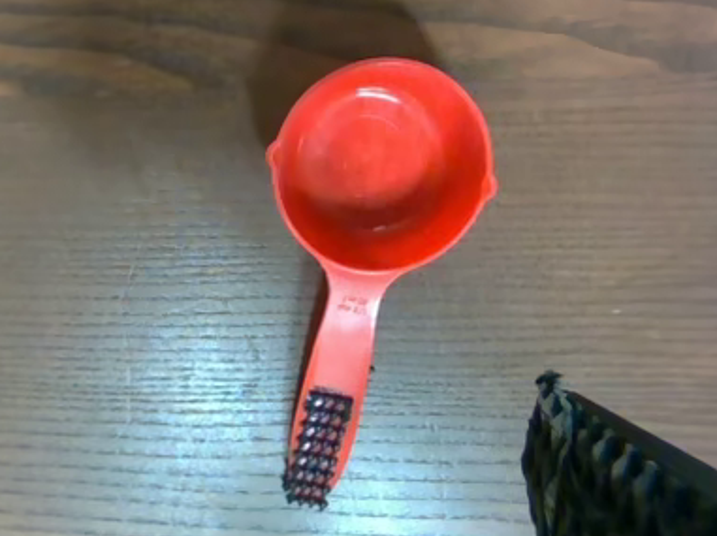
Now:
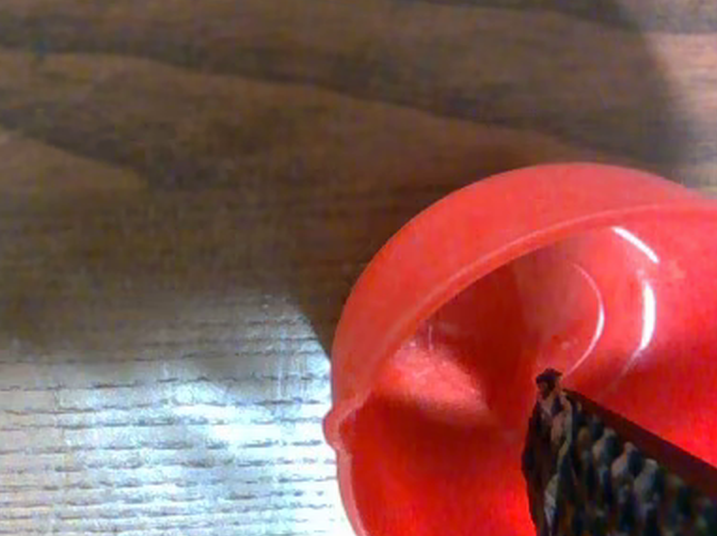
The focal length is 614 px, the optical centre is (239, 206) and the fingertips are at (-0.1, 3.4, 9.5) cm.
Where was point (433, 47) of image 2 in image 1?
[325, 26]
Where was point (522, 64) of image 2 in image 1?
[365, 35]
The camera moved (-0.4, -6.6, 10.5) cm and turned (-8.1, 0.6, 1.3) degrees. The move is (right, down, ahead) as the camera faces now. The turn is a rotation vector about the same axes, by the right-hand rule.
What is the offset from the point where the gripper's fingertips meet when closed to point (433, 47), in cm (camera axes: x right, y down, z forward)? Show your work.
Match in image 1: (325, 26)
Lens distortion: small
Corrected for the turn = (325, 26) rotated by (8.1, -0.6, -1.3) degrees = (318, -75)
Parallax in y = -75 - 47 = -122 px
Pixels from centre = -75 - 206 = -281 px
Depth = (focal length · move down - pixels from centre · move ahead) / parallax = (614 · (-6.6) - (-281) · 10.5) / (-122) = (-4052.4 - (-2950.5)) / (-122) = -1101.9 / (-122) = 9.0 cm
Right of the camera = (x - centre x) · depth / focal length = (433 - 239) · 9.0 / 614 = 2.8 cm
Down from the camera = (y - centre y) · depth / focal length = (47 - 206) · 9.0 / 614 = -2.3 cm
From the fingertips = (right, down, depth) - fingertips = (2.8, -2.3, 9.0) - (-0.1, 3.4, 9.5) = (2.9, -5.7, -0.5) cm
Between the fingers? no
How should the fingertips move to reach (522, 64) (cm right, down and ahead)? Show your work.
Match in image 1: (365, 35)
Lens distortion: small
Corrected for the turn = (365, 35) rotated by (8.1, -0.6, -1.3) degrees = (360, -66)
Parallax in x = 360 - 522 = -162 px
Pixels from centre = 360 - 239 = 121 px
Depth = (focal length · move right - pixels from centre · move ahead) / parallax = (614 · (-0.4) - 121 · 10.5) / (-162) = (-245.6 - 1270.5) / (-162) = -1516.1 / (-162) = 9.4 cm
Right of the camera = (x - centre x) · depth / focal length = (522 - 239) · 9.4 / 614 = 4.3 cm
Down from the camera = (y - centre y) · depth / focal length = (64 - 206) · 9.4 / 614 = -2.2 cm
From the fingertips = (right, down, depth) - fingertips = (4.3, -2.2, 9.4) - (-0.1, 3.4, 9.5) = (4.4, -5.6, -0.1) cm
Between the fingers? no
